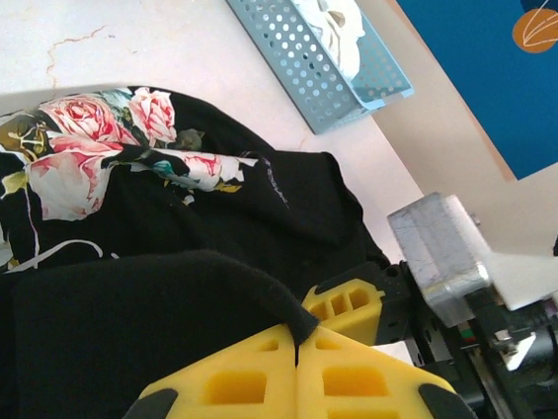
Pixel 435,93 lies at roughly 65 centimetres from the camera.
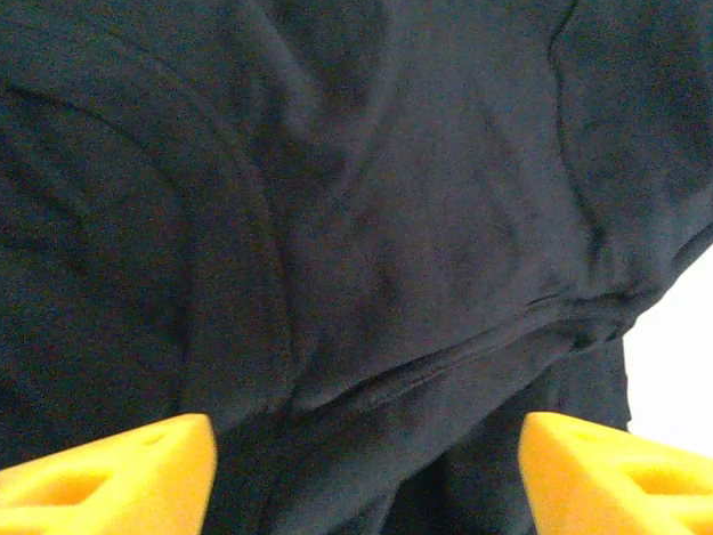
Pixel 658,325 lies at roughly 25 centimetres from the camera.
